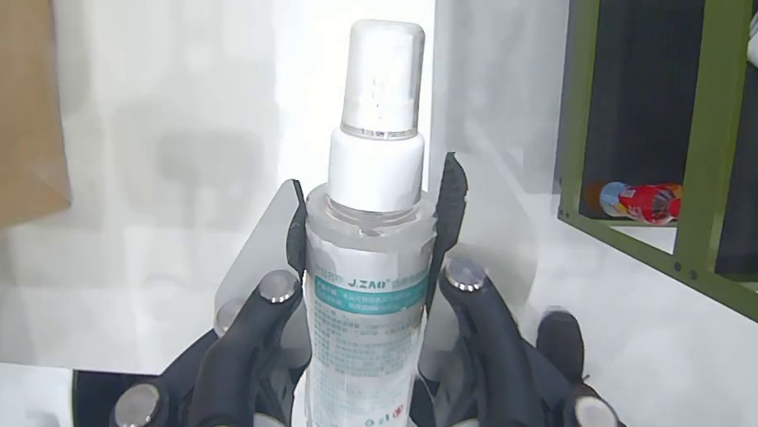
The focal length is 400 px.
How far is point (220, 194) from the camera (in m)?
0.291
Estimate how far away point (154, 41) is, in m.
0.273
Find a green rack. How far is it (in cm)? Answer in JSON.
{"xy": [720, 16], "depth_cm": 41.4}
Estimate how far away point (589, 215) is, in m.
0.755
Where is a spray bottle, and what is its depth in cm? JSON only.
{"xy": [365, 282], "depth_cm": 10.4}
